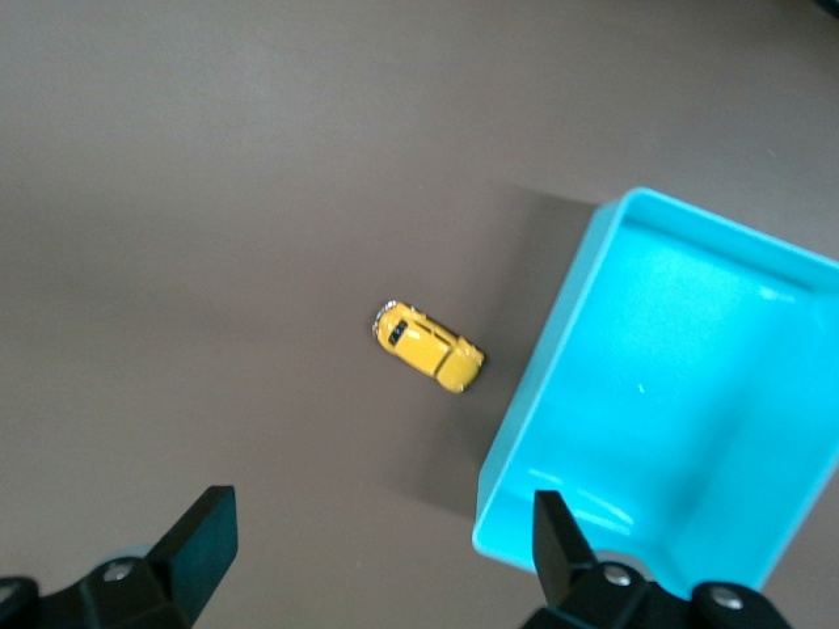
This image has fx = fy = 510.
Question: Edge to edge, how wide is the car?
Answer: 4.5 cm wide.

Question: How long is the car, as best you can tell?
Answer: Somewhere around 10.9 cm.

